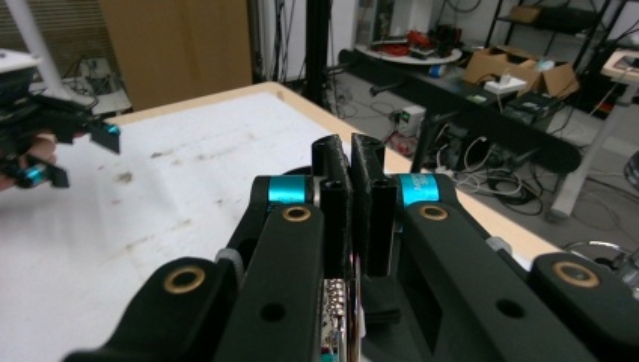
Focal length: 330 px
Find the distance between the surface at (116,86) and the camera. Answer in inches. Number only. 77.5
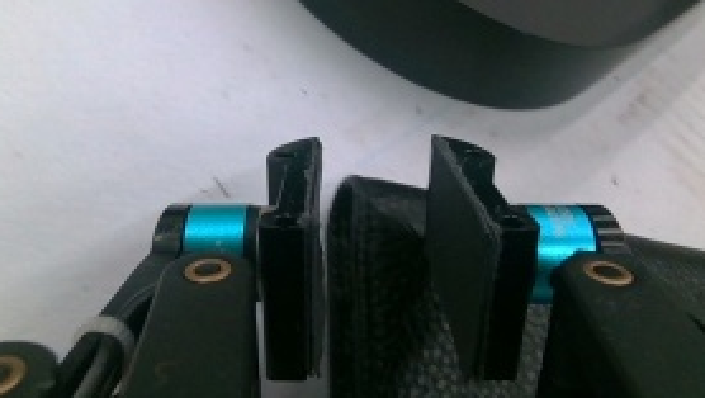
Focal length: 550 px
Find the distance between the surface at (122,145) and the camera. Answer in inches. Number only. 4.6
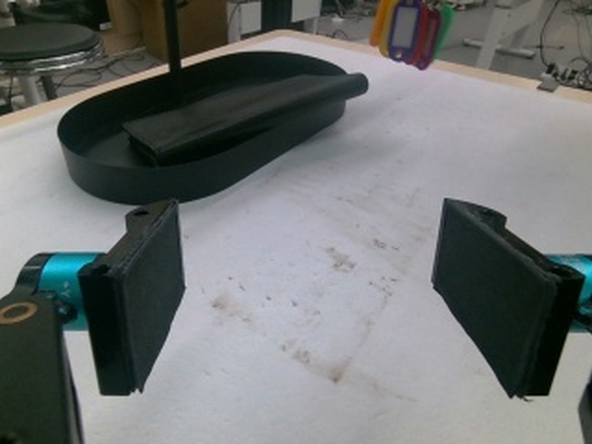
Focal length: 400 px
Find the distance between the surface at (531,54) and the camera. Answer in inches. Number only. 108.8
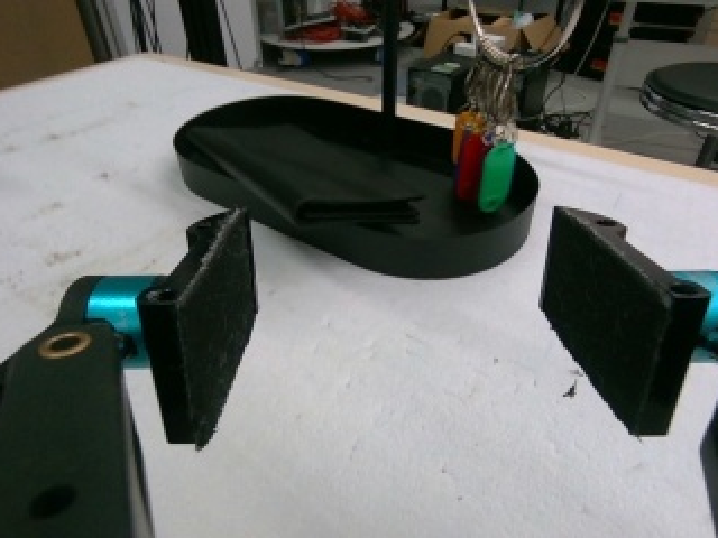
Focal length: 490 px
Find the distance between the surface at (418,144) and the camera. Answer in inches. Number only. 16.1
